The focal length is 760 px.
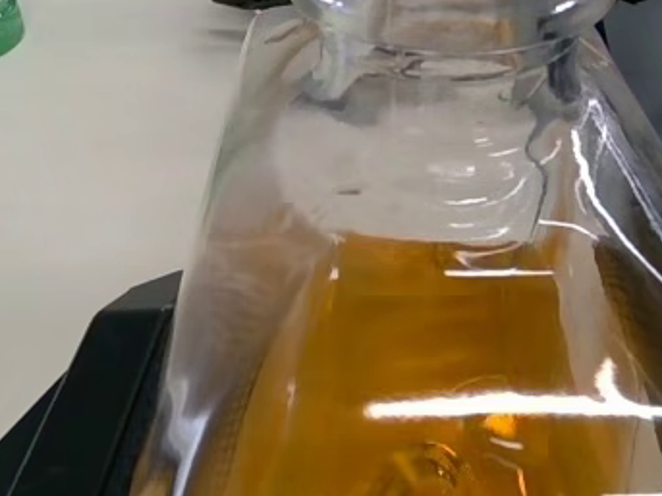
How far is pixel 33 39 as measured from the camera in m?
0.37

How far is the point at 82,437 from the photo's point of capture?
66 mm

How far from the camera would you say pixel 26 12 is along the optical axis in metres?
0.39

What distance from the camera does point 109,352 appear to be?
72 millimetres
